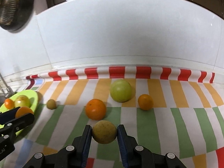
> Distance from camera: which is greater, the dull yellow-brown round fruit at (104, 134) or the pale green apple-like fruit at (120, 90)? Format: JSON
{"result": "pale green apple-like fruit"}
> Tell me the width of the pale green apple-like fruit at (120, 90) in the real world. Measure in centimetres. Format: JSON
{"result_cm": 5.0}
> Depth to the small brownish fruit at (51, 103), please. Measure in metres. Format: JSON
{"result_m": 0.243}
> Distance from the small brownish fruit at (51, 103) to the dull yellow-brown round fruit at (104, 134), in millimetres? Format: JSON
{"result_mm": 189}
